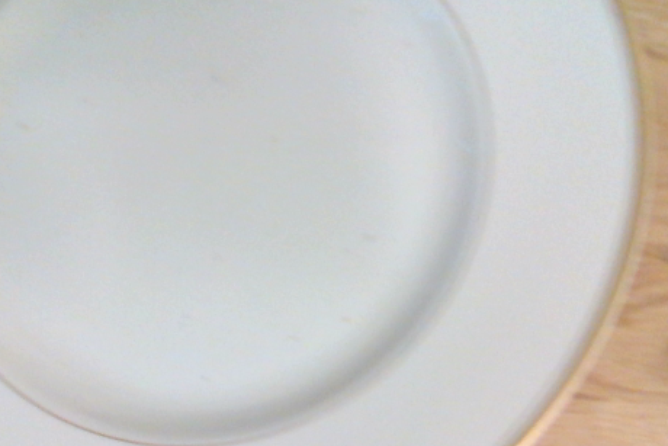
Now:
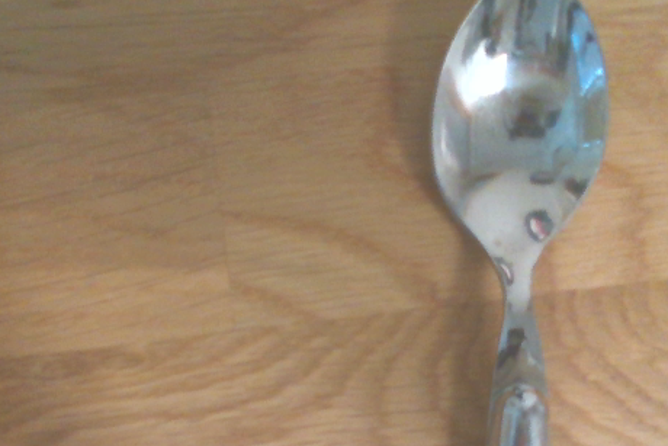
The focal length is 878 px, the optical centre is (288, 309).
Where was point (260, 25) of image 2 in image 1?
out of view
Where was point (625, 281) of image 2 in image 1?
out of view
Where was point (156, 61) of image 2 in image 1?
out of view
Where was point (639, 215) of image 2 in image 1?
out of view
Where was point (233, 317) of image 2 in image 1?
out of view
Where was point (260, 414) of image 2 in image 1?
out of view
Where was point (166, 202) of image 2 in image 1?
out of view
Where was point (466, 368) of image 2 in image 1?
out of view
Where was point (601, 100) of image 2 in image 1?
out of view
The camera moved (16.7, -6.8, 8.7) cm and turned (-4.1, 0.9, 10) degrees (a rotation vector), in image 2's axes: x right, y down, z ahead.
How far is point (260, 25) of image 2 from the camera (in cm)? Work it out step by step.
Match in image 1: out of view, so can't triangulate
Estimated depth ≈ 18.2 cm
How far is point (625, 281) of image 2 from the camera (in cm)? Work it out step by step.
Match in image 1: out of view, so can't triangulate
Estimated depth ≈ 18.5 cm
